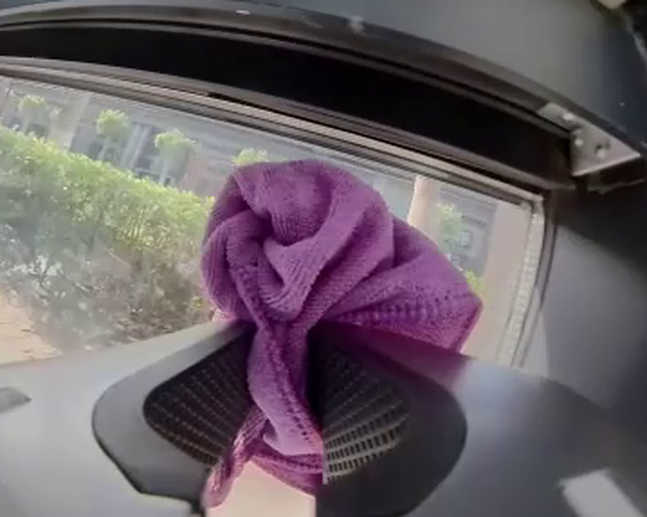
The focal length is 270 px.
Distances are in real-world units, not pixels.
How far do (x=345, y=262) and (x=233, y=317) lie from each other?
0.047m

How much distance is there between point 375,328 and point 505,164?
0.388 feet

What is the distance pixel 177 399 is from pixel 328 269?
0.060 metres

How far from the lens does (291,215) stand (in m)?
0.092

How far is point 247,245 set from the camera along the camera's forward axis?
0.096 m

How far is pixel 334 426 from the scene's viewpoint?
0.340 ft

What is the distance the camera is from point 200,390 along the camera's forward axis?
7.7 centimetres

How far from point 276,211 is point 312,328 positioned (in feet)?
0.143

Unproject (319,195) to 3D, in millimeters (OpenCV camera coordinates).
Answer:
(-1, -22, 93)

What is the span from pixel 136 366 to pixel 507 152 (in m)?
0.189

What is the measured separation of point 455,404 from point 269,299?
2.45 inches

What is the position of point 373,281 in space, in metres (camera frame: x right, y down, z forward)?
(0.017, 0.008, 0.097)

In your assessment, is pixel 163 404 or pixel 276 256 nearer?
pixel 163 404

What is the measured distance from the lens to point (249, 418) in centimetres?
11.5

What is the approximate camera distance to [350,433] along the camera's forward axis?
0.308 feet

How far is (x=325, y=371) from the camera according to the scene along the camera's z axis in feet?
0.330

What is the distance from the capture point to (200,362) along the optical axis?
0.075m

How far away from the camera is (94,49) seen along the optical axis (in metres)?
0.112

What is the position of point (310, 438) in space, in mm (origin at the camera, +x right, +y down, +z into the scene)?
(-4, 76, 111)

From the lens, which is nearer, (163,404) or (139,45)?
(163,404)
